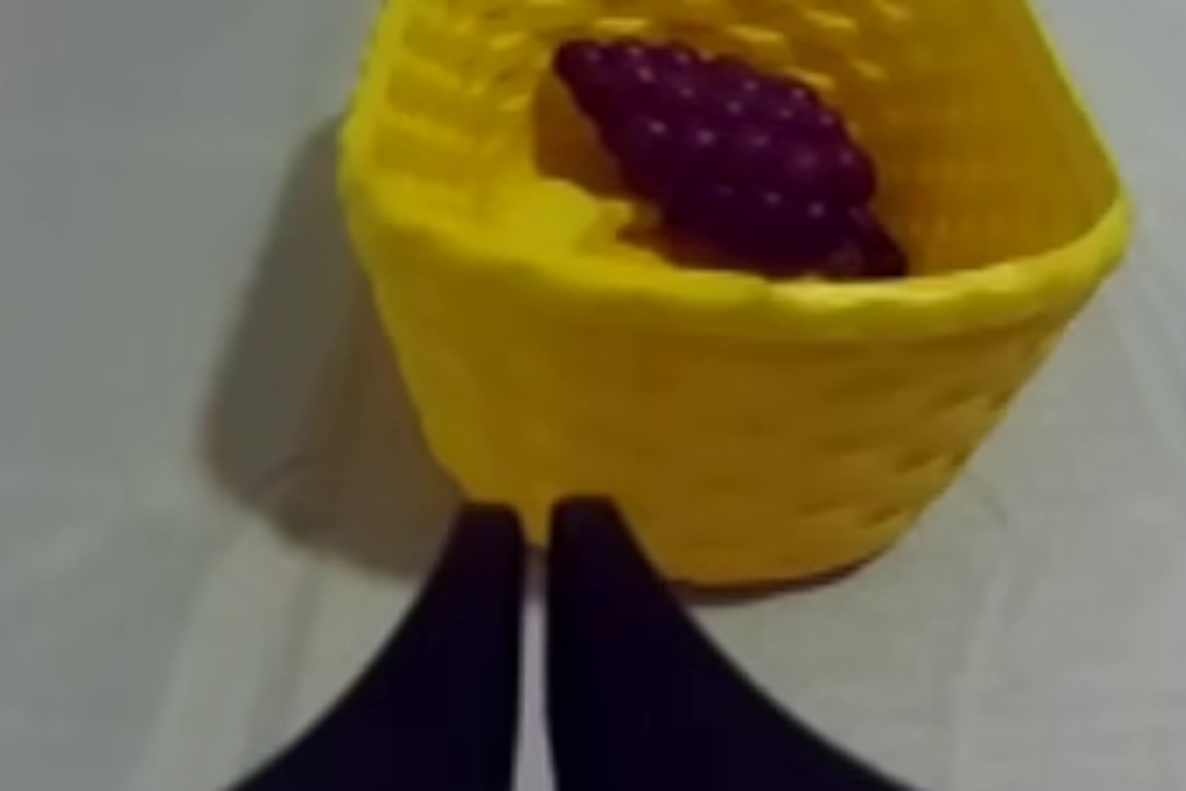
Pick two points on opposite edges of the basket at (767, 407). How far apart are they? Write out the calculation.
Physical size ≈ 17.1 cm
Edge pixels: (353, 96), (1062, 326)
Size in the image = √((1062 − 353)² + (326 − 96)²) = 745 px
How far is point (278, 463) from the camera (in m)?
0.373
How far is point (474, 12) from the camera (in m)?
0.448
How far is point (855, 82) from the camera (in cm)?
45.3
